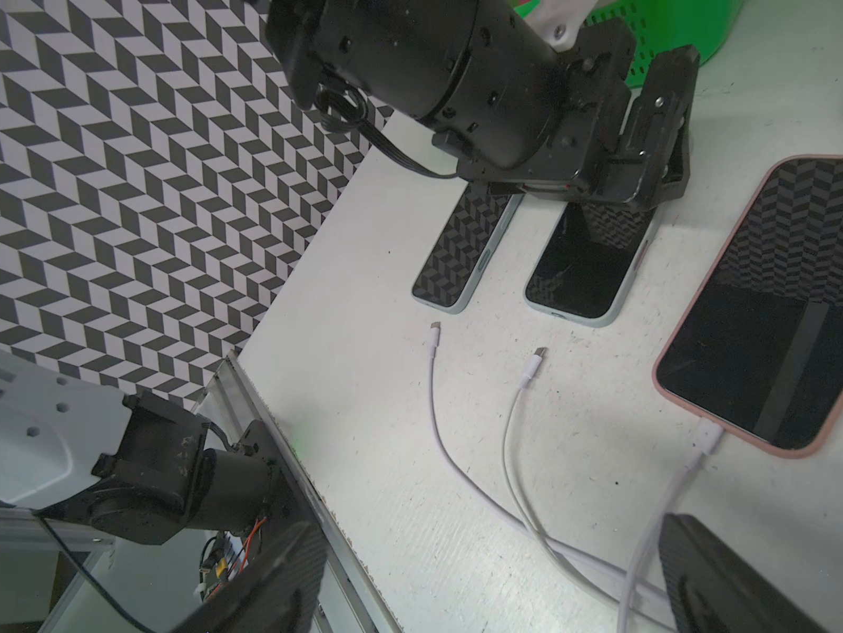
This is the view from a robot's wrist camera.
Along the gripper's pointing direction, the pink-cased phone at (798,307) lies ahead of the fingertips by 9.6 centimetres.
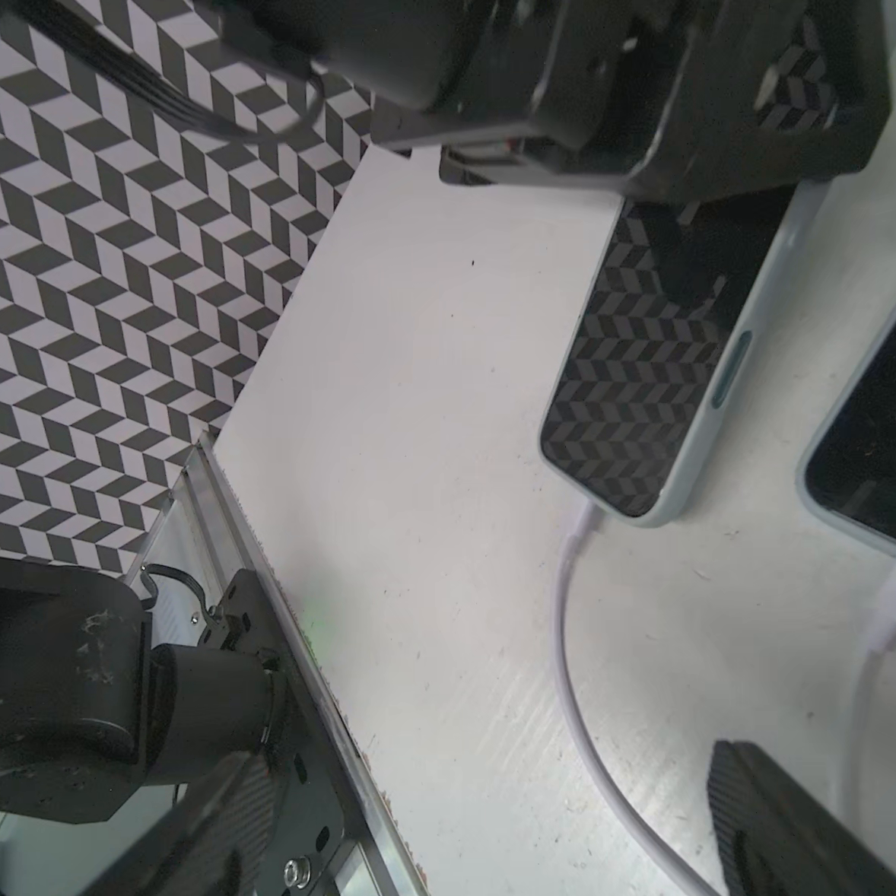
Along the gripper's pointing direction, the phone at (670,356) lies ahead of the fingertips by 11.2 centimetres.
